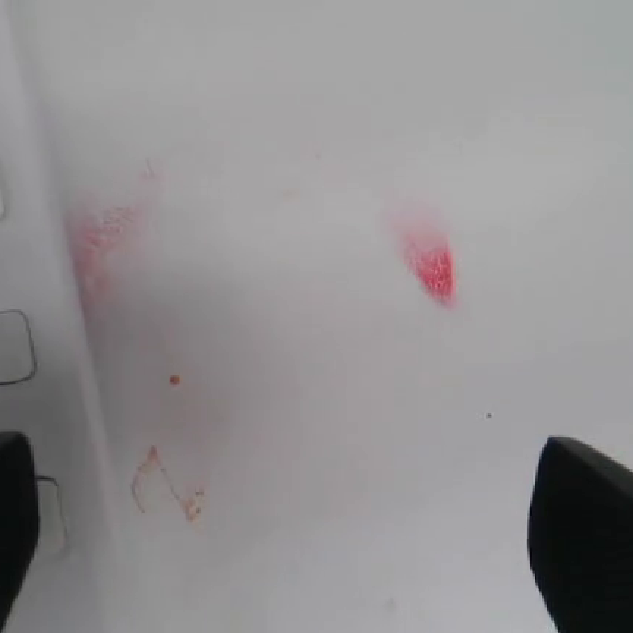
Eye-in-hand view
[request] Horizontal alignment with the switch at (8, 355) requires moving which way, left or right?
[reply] It's left for the switch at (8, 355).
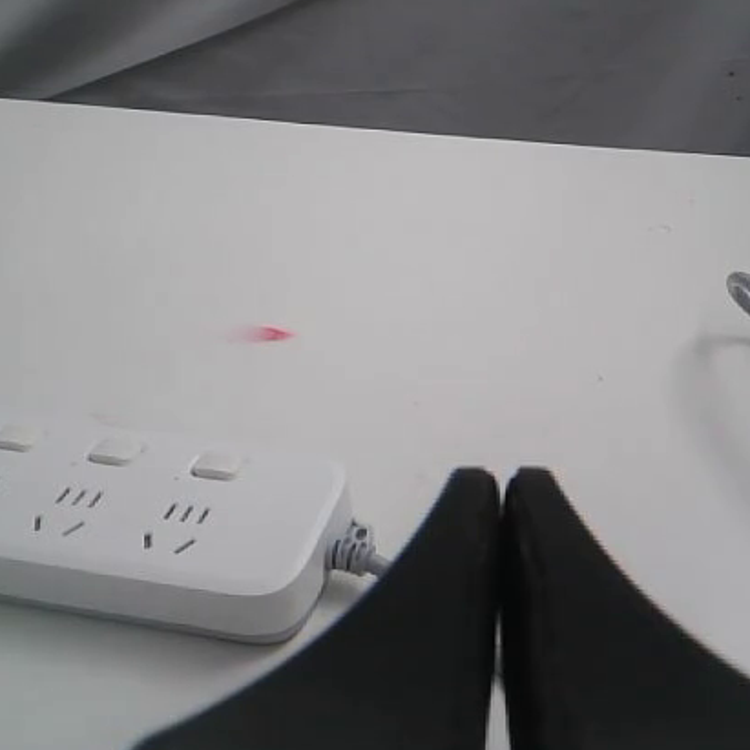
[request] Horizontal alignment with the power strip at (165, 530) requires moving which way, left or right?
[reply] It's left for the power strip at (165, 530).
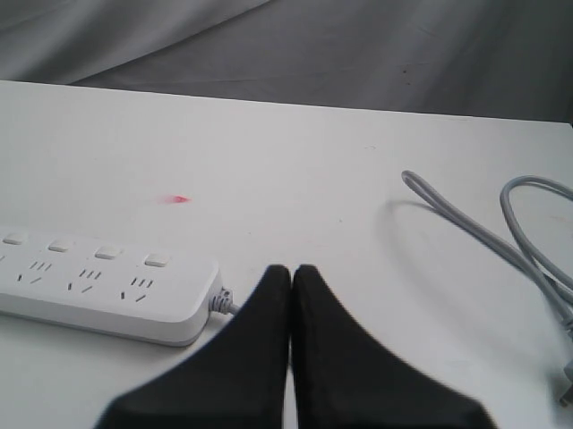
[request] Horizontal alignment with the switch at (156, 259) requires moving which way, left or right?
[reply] It's left for the switch at (156, 259).
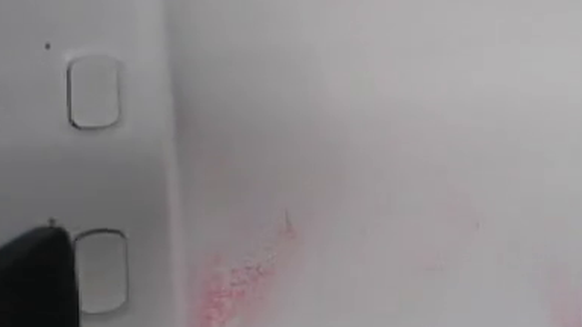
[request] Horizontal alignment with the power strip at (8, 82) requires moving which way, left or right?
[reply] It's left for the power strip at (8, 82).
